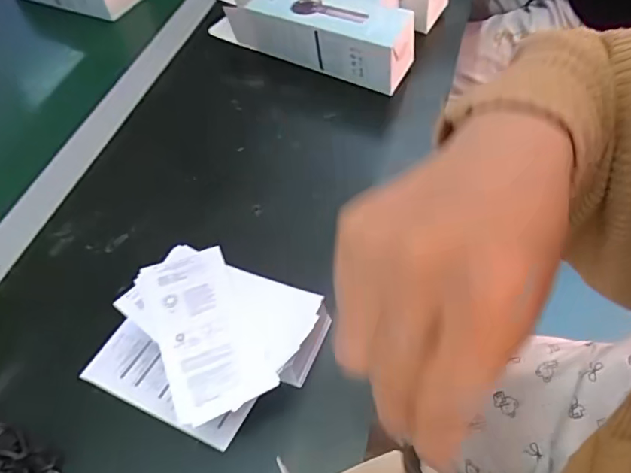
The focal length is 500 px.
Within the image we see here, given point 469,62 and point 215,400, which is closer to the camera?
point 215,400

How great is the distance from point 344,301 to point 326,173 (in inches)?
12.53

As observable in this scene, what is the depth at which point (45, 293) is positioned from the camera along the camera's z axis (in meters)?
0.403

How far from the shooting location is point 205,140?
489mm

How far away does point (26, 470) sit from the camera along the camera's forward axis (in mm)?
312

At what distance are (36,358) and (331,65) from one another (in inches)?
14.90

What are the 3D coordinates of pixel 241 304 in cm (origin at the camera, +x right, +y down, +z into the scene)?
(-4.9, 4.7, 34.3)

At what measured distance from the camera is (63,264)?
0.418 meters

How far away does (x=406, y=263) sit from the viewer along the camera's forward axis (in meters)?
0.150

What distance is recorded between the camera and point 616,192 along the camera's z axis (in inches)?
11.96

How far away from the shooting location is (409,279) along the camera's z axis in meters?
0.149

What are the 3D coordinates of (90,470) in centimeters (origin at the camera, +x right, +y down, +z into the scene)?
(-14.1, 14.8, 31.8)

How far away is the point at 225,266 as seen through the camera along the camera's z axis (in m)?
0.364

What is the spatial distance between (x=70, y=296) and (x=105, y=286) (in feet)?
0.083

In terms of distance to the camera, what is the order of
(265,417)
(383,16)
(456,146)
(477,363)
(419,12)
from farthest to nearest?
(419,12) > (383,16) > (265,417) > (456,146) > (477,363)

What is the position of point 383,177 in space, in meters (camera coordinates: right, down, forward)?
(0.068, -0.057, 0.495)

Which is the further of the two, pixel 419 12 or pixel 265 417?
pixel 419 12

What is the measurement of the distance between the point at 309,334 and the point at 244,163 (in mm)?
208

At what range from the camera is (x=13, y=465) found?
0.314m

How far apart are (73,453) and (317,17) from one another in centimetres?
42.6

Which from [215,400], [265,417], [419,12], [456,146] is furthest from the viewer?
[419,12]

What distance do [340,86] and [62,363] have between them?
36.9 cm

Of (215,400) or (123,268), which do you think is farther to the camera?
(123,268)
